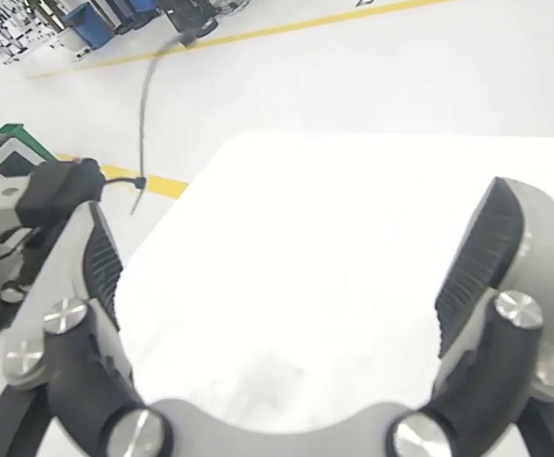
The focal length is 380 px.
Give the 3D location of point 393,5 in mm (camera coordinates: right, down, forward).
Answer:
(676, -1300, 1995)

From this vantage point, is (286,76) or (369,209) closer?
(369,209)

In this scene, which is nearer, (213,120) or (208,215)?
(208,215)

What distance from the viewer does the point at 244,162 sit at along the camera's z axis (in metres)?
0.526

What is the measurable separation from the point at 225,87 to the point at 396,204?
224.3 cm

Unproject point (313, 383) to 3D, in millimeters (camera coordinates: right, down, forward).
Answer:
(28, 115, 304)

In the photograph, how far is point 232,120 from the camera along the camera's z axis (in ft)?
6.733

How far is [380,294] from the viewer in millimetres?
320

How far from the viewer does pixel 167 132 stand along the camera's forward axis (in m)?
2.324

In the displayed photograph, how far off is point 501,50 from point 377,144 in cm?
138.9

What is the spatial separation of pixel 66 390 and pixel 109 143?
2873 millimetres

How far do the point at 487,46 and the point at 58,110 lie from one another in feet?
12.601

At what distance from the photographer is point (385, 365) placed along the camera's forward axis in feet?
0.944

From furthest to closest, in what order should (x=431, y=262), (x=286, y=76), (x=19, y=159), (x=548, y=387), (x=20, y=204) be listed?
1. (x=286, y=76)
2. (x=431, y=262)
3. (x=19, y=159)
4. (x=20, y=204)
5. (x=548, y=387)

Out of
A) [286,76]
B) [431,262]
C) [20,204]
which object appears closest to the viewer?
[20,204]

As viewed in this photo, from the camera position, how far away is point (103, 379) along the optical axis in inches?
2.87

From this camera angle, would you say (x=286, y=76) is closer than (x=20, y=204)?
No

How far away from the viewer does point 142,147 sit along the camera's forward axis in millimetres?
2338

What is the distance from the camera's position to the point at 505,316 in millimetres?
68

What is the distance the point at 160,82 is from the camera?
295.2 centimetres

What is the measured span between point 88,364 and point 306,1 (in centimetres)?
310.6

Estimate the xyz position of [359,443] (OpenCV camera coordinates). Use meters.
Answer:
(0.013, 0.032, 0.062)

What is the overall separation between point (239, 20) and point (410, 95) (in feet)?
7.098
